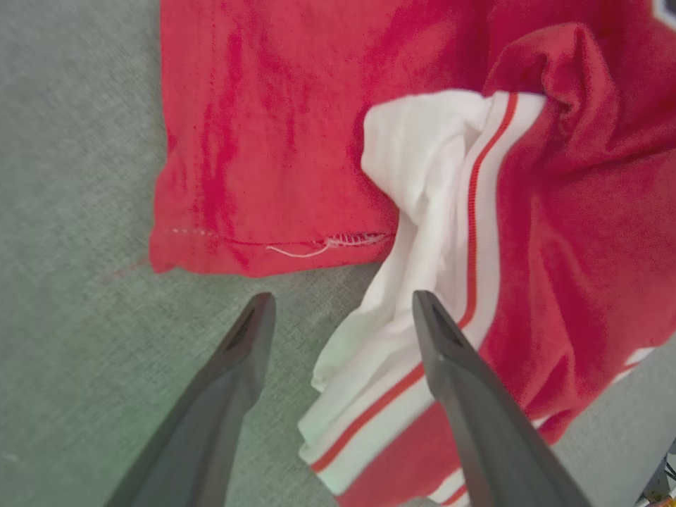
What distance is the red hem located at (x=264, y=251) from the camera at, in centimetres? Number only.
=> 14.5
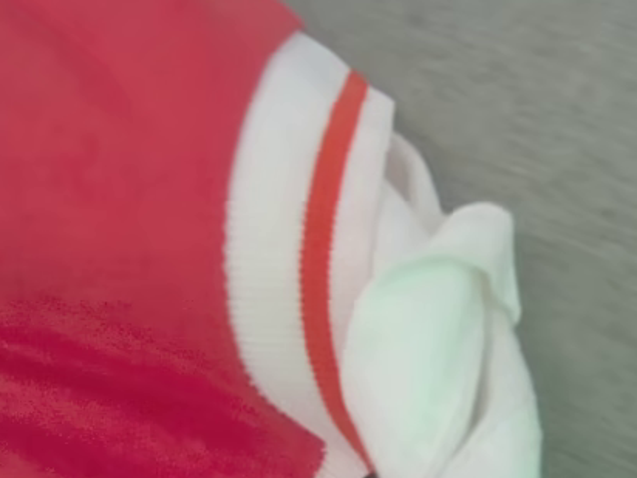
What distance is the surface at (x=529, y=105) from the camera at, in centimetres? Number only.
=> 16.7
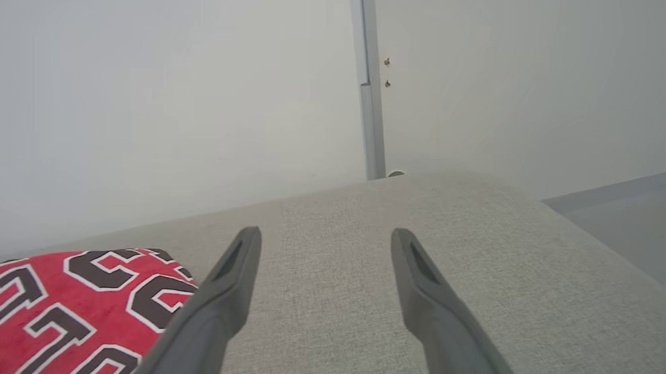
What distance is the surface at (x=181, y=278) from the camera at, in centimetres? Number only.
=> 24.6
